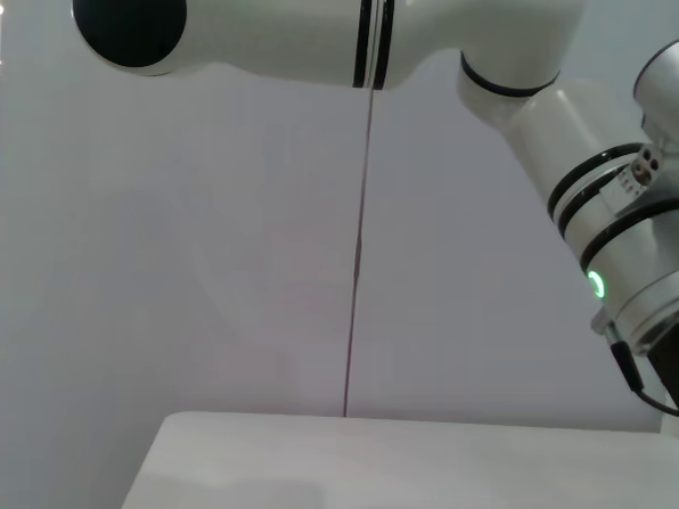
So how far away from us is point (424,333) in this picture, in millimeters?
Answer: 745 millimeters.
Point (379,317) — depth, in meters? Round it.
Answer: 0.74 meters.
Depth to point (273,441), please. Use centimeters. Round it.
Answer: 64 centimeters.
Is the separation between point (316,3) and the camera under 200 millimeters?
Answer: No.
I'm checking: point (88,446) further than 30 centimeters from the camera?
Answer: Yes.
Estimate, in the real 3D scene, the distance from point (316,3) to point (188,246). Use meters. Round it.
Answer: 0.40 meters.
